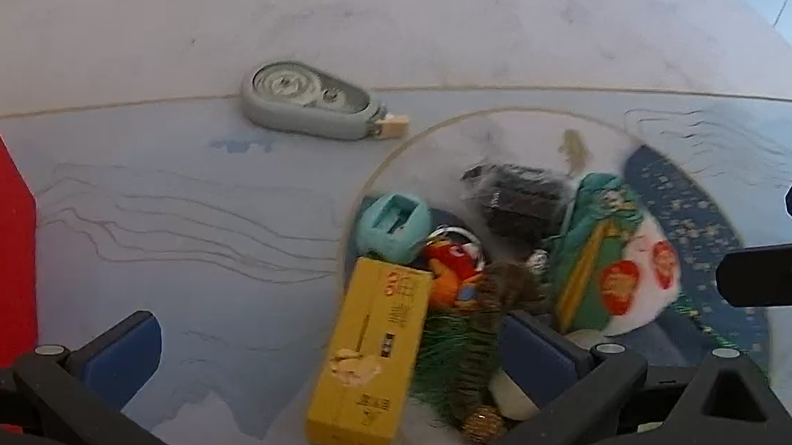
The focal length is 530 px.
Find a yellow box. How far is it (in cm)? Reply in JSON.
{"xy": [365, 374], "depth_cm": 17.3}
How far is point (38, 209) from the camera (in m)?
0.252
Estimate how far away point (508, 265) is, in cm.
20.4
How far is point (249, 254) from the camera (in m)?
0.241
